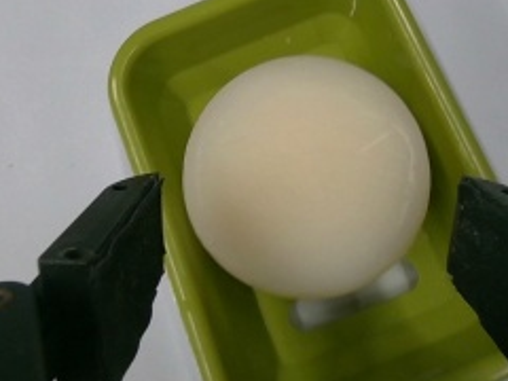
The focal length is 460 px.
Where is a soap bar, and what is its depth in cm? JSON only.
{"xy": [307, 174], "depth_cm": 11.2}
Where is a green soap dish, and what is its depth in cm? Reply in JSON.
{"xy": [398, 358], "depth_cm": 13.0}
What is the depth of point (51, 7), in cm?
18.7
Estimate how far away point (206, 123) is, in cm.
12.7
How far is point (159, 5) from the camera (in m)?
0.18
